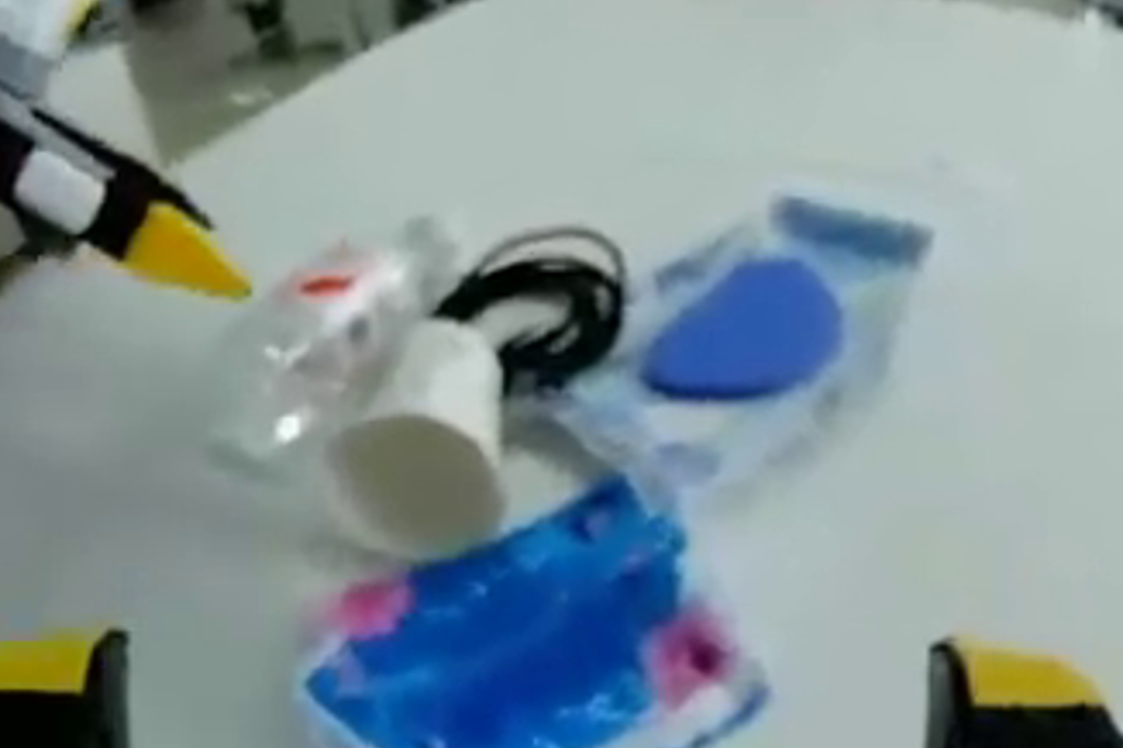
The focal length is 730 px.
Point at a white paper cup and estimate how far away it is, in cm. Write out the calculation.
Location: (415, 467)
Opposite edges: (331, 443), (496, 439)
Apparent size = √((496 − 331)² + (443 − 439)²) = 165 px
True size ≈ 5.8 cm
Depth = focal length × true size / apparent size = 730 × 5.8 / 165 = 25.7 cm
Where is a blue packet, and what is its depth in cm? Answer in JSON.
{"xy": [497, 687], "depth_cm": 20.3}
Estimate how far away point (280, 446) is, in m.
0.339
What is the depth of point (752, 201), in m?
0.444
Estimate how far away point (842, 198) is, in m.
0.432
